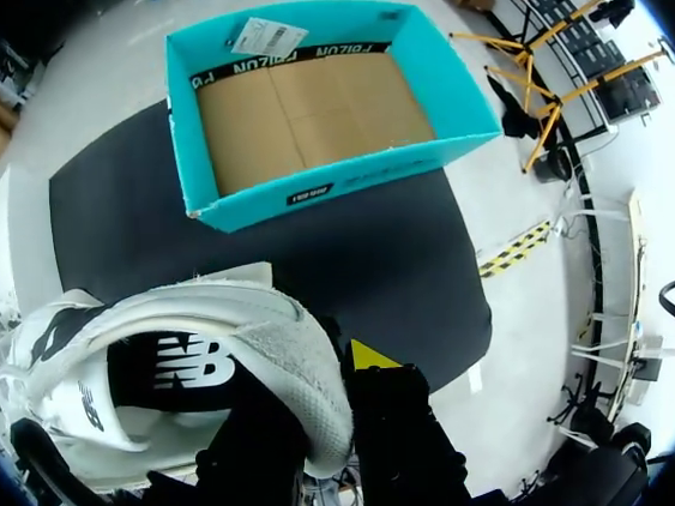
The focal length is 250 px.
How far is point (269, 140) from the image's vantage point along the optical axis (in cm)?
36.0

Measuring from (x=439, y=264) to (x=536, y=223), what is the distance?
1.712 m

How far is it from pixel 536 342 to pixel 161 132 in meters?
2.407

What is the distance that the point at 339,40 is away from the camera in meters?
0.339

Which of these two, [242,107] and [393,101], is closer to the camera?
[242,107]

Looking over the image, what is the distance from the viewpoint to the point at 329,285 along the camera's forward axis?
381mm

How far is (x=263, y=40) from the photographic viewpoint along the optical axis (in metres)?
0.283

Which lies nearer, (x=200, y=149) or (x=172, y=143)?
(x=200, y=149)

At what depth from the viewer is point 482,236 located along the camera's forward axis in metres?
1.346

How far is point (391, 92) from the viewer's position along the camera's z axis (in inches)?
15.85

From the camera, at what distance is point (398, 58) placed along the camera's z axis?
38.7 cm

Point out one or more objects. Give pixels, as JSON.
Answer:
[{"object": "sneaker", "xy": [187, 377]}, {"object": "teal shoebox", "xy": [333, 185]}]

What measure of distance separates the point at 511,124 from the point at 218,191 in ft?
6.843

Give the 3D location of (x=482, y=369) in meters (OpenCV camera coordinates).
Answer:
(0.954, 0.767, 1.341)

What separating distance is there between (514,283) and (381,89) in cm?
158.9

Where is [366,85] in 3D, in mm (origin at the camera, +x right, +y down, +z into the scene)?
(54, -309, 394)

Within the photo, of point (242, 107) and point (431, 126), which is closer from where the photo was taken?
point (242, 107)

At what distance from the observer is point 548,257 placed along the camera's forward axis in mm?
1506
